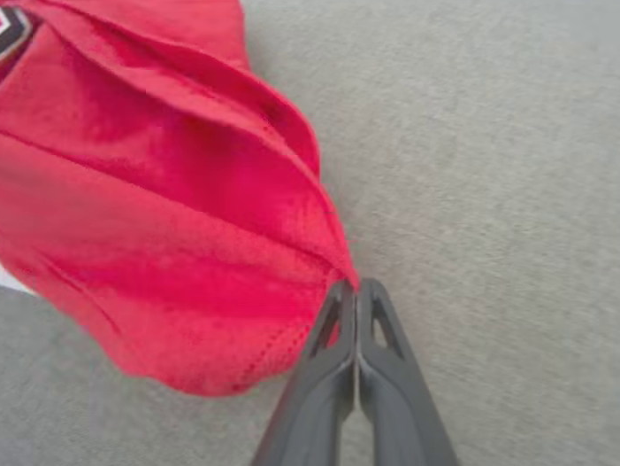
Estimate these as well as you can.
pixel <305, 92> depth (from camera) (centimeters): 22
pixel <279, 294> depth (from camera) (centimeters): 13
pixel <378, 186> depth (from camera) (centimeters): 18
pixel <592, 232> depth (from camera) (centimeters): 14
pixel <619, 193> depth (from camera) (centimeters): 15
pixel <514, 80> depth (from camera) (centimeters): 20
